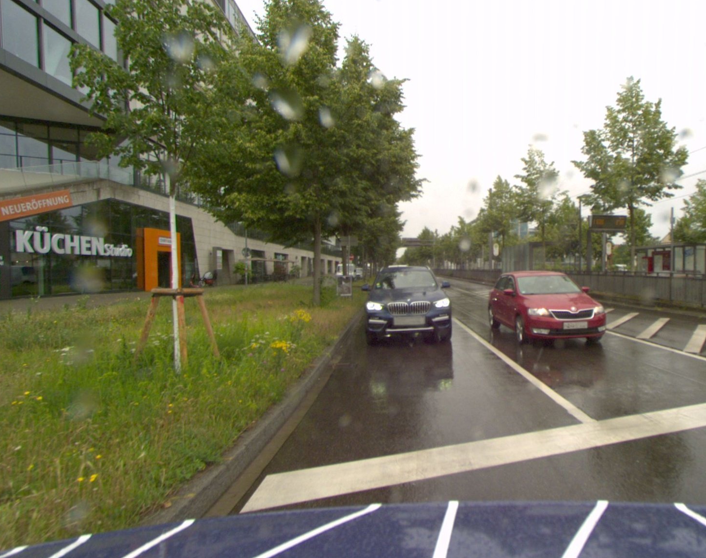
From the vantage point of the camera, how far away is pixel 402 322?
8693 millimetres

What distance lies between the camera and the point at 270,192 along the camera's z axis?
1442 centimetres

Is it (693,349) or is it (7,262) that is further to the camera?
(7,262)

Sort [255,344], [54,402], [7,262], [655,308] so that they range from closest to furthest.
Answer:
[54,402], [255,344], [655,308], [7,262]

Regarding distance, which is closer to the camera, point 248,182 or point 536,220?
point 248,182

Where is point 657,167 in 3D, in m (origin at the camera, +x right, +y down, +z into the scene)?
(10.52, -3.89, 13.26)

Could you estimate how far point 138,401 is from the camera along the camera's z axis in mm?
4941

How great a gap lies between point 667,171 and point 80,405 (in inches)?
649

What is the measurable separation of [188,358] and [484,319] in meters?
7.80

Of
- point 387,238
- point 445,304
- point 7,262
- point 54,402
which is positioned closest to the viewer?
point 54,402

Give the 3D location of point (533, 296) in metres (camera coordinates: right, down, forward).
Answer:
(4.40, 0.42, 9.95)

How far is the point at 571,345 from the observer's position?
26.7 feet

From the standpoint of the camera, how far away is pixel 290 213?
1360cm

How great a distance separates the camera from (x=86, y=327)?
10871 mm

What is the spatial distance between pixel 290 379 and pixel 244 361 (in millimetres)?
673

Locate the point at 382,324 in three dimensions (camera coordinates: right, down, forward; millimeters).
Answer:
(693, 904, 8881)

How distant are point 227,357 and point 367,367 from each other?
2351 millimetres

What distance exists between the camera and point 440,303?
10.0m

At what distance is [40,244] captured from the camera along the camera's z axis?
23913 mm

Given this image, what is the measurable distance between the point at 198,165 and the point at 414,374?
13.7 feet

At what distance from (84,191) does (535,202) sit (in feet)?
78.4

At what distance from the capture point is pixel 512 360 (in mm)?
8315

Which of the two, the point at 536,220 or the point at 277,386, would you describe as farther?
the point at 536,220
